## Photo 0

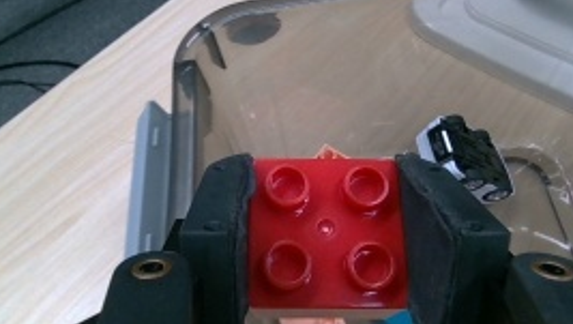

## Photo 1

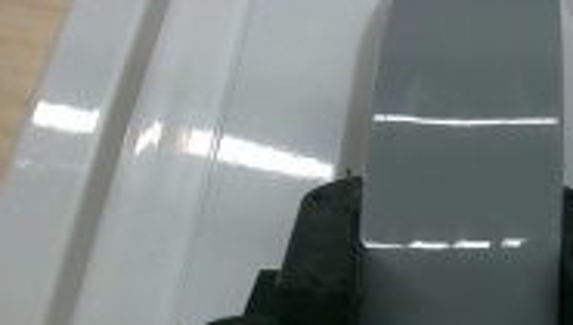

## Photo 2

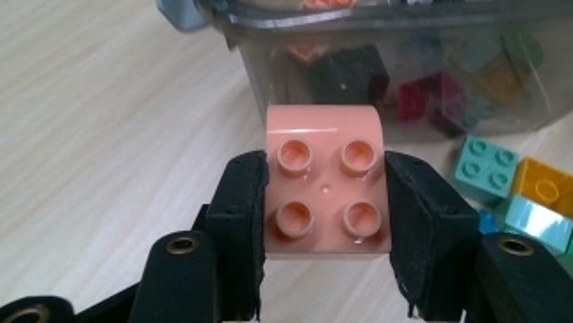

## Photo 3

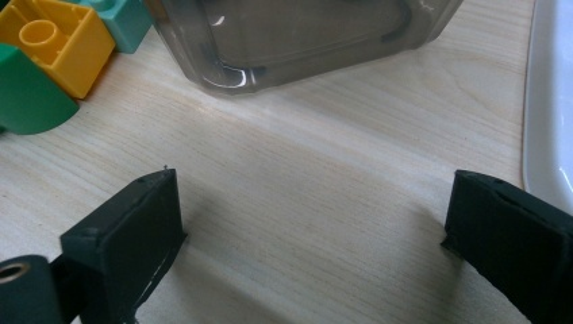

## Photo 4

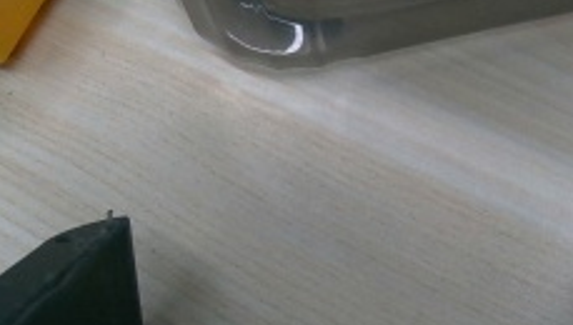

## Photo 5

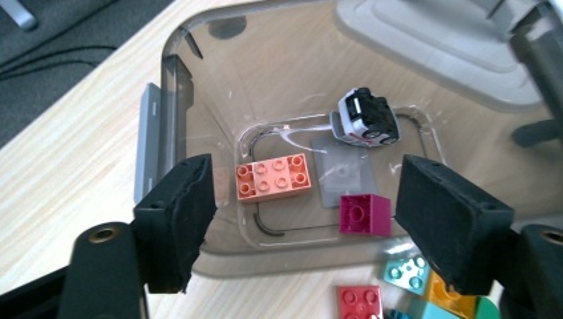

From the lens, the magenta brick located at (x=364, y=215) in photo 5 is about 9 inches away.
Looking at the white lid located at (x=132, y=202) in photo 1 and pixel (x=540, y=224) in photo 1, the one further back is the white lid located at (x=132, y=202) in photo 1.
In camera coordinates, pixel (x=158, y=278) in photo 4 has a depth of 4 inches.
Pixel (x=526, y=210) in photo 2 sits 8 inches from the camera.
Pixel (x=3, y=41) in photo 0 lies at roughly 55 inches from the camera.
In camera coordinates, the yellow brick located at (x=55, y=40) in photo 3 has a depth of 4 inches.
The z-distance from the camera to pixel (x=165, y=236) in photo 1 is 5 inches.
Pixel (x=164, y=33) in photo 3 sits 4 inches from the camera.
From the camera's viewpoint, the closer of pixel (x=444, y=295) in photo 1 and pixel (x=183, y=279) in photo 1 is pixel (x=444, y=295) in photo 1.
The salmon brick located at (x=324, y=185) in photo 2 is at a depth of 4 inches.
